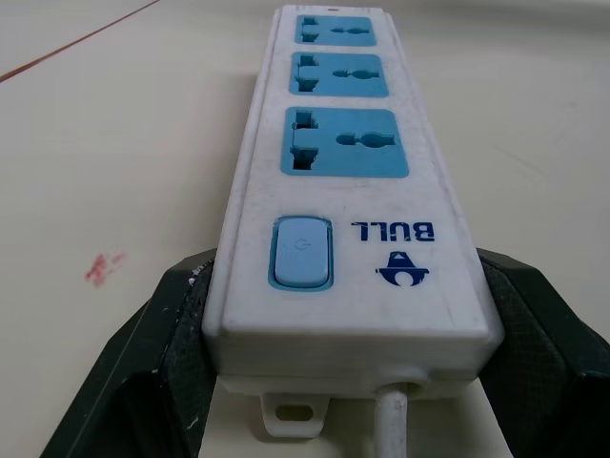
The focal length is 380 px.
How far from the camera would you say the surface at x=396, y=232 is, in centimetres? Looks like 8.2 cm.
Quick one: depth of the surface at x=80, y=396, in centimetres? The camera is 5.7 cm from the surface at x=80, y=396.
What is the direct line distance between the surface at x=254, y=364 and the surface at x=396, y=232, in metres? 0.040 m
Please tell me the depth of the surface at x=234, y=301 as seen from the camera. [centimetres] Maybe 7.1 cm.
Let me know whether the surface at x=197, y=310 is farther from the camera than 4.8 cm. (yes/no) Yes.
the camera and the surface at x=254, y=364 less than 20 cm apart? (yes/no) Yes.
